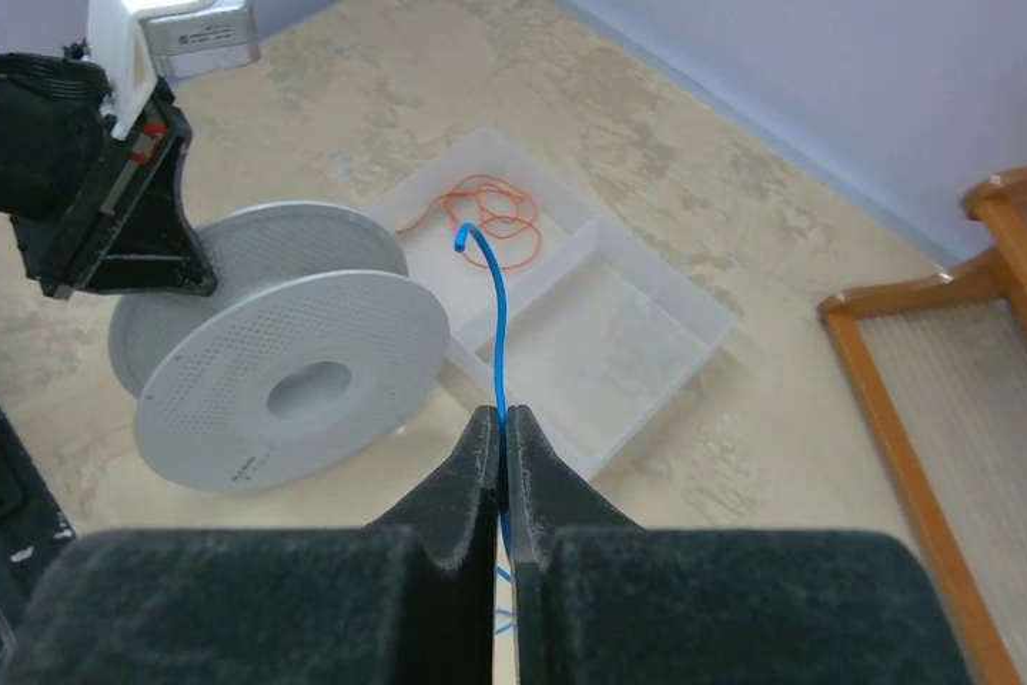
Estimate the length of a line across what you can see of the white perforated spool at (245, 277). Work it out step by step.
Actual size ≈ 16.4 cm
Edge pixels: (109, 339), (371, 220)
Apparent size = √((371 - 109)² + (339 - 220)²) = 288 px
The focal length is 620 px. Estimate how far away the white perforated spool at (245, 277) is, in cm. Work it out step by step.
Distance = focal length × actual size / apparent size = 620 × 16.4 / 288 = 35.3 cm
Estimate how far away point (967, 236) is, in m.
0.56
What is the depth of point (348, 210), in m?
0.38
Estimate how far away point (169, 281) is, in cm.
33.4
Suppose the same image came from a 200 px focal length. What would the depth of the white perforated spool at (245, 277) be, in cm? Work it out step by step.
Distance = focal length × actual size / apparent size = 200 × 16.4 / 288 = 11.4 cm
